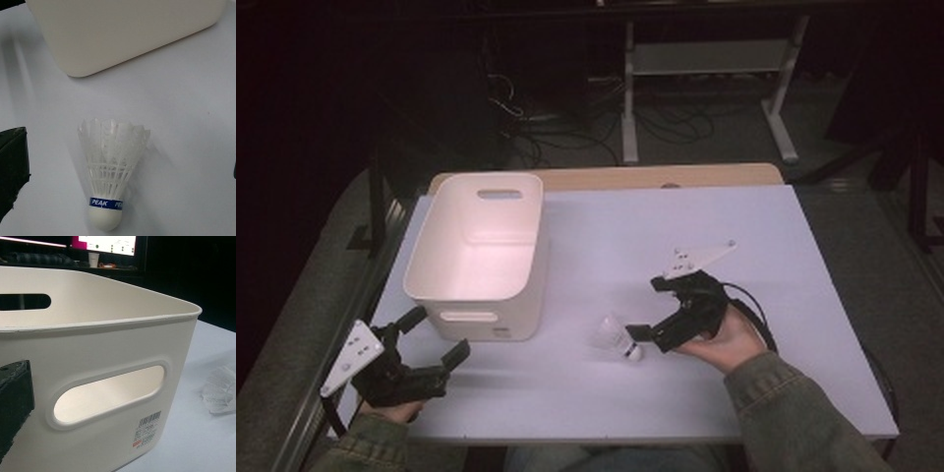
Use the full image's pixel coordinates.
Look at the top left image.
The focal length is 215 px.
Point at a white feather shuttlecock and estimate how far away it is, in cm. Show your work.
Pixel: (111, 167)
Edge pixels: (89, 205), (118, 122)
Span in pixels = √((118 - 89)² + (205 - 122)²) = 88 px
Real span ≈ 6.7 cm
Distance from the camera = focal length × real span / span in pixels = 215 × 6.7 / 88 = 16.4 cm
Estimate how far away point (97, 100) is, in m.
0.251
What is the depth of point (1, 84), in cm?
29.7
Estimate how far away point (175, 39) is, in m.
0.283
